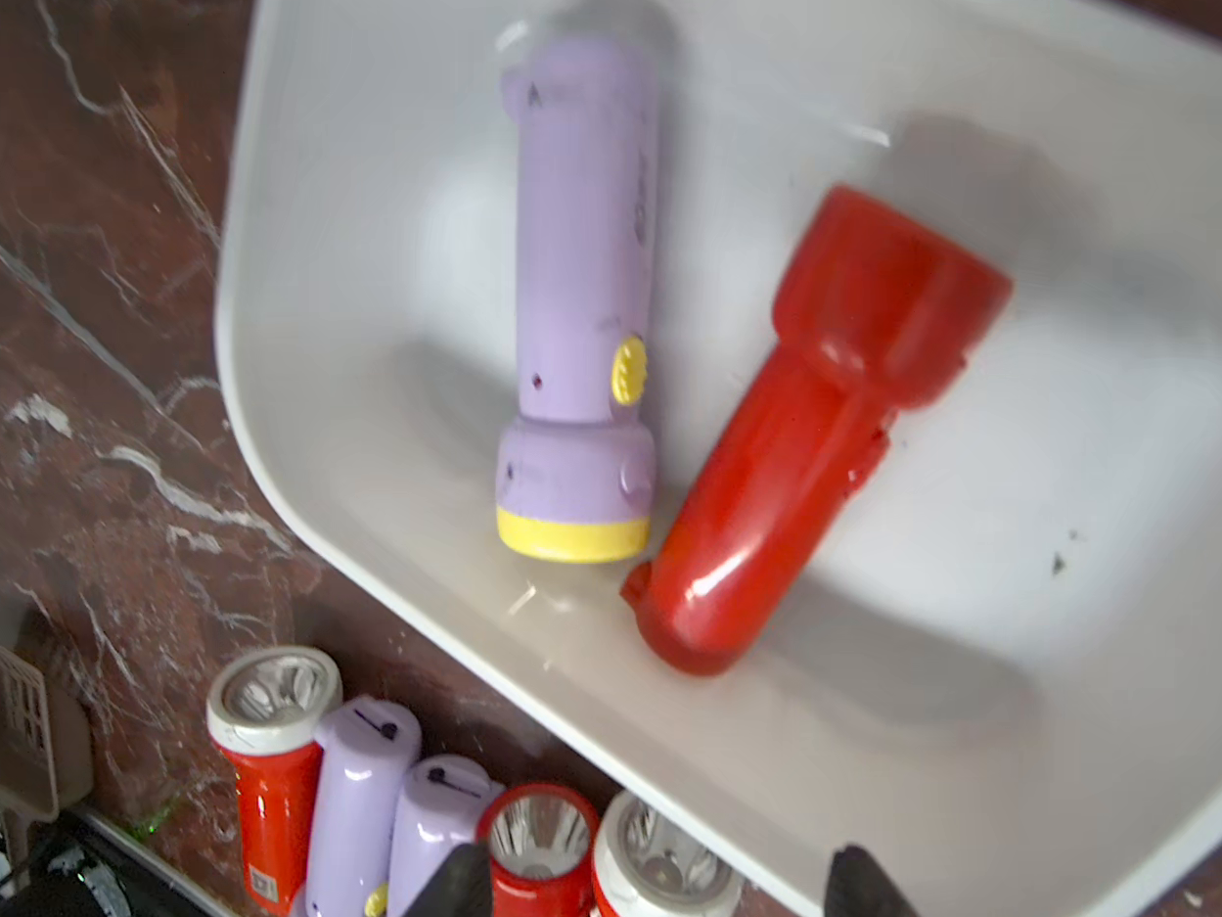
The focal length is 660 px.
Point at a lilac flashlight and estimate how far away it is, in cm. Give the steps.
Position in the image: (579, 98)
Endpoints: (516, 298), (648, 299)
Apparent size = √((648 - 516)² + (299 - 298)²) = 132 px
Actual size ≈ 3.4 cm
Distance from the camera = focal length × actual size / apparent size = 660 × 3.4 / 132 = 17.0 cm
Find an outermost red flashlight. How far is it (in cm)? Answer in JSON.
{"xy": [540, 820], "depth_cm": 24.1}
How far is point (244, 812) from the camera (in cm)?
28.6
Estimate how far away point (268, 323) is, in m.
0.183
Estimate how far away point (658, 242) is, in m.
0.193
